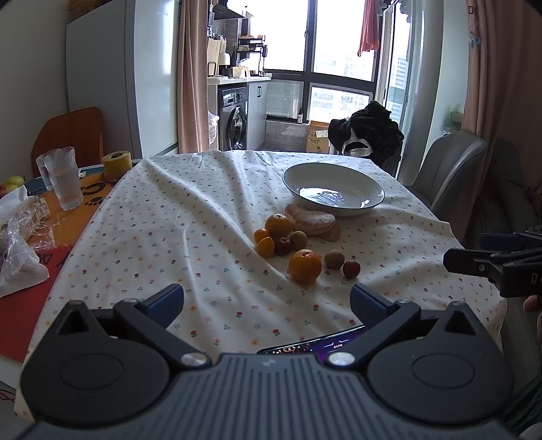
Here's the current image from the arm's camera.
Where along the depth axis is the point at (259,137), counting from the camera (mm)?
about 2782 mm
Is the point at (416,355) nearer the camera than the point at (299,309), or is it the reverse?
the point at (416,355)
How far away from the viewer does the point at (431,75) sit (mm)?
about 1003 mm
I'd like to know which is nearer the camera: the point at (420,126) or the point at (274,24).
the point at (420,126)
